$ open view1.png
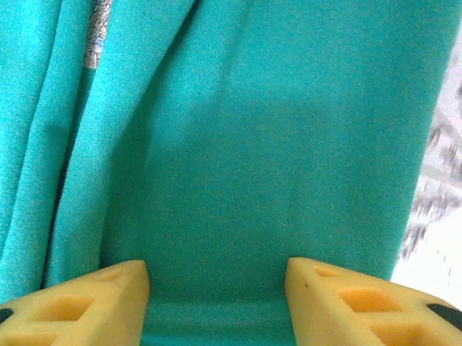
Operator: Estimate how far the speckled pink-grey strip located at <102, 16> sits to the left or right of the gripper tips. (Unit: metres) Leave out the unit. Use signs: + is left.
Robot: +0.033
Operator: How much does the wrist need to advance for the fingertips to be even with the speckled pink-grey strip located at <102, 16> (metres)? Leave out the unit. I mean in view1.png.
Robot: 0.029
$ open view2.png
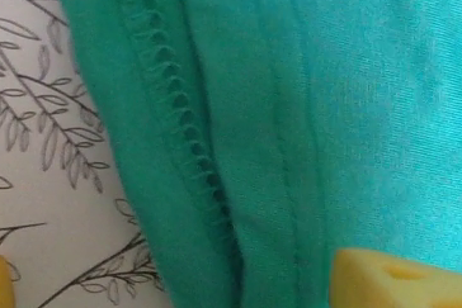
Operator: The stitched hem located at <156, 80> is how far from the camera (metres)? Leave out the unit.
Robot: 0.091
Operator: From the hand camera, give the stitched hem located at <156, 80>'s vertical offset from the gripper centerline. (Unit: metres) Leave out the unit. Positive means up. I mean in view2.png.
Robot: +0.034
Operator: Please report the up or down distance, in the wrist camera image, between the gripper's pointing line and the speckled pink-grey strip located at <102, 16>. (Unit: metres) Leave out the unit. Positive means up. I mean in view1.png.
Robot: +0.072
